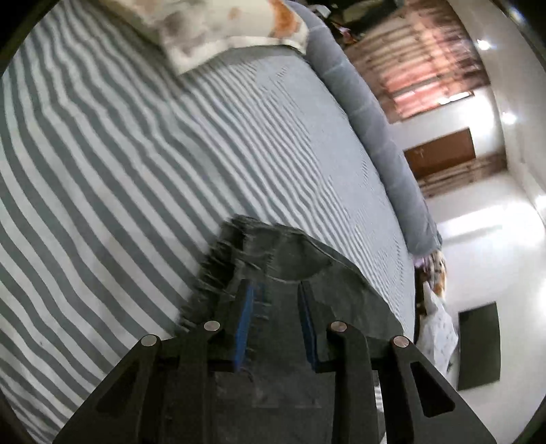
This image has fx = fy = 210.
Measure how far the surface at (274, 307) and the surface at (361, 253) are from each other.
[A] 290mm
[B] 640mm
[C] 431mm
A
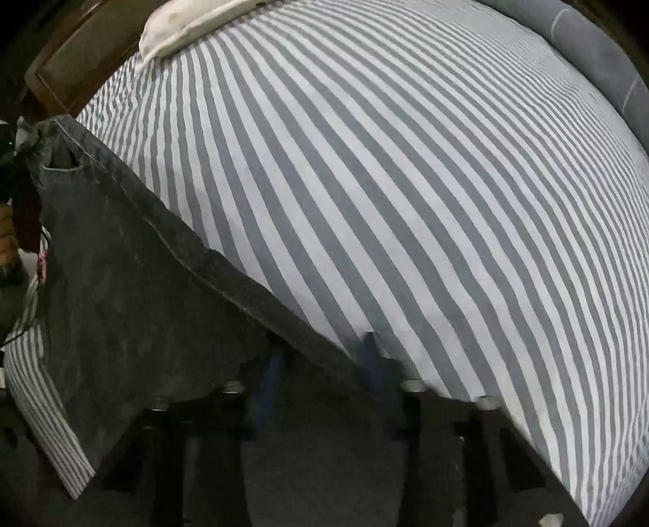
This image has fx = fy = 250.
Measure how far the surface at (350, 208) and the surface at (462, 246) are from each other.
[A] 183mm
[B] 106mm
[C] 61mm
C
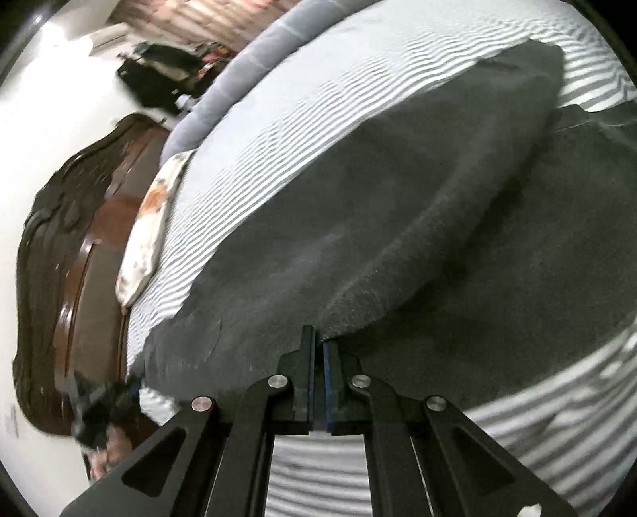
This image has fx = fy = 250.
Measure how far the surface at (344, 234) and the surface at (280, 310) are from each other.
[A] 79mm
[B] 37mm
A
